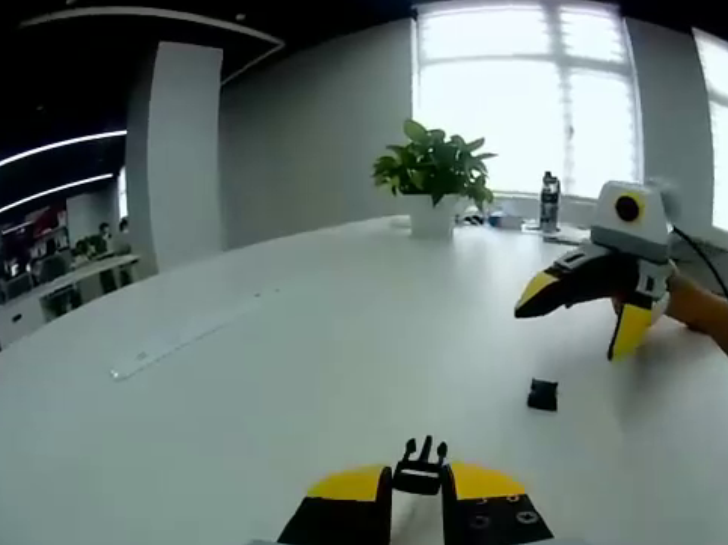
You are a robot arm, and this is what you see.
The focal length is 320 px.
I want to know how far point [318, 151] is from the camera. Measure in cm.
Depth: 269.7 cm.

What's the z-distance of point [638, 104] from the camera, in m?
Close to 1.359 m.

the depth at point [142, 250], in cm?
Looks like 226.3 cm.

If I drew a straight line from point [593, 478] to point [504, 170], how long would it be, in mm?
~2362 mm

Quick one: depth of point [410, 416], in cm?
Estimated at 18.0 cm.

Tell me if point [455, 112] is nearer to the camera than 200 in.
yep

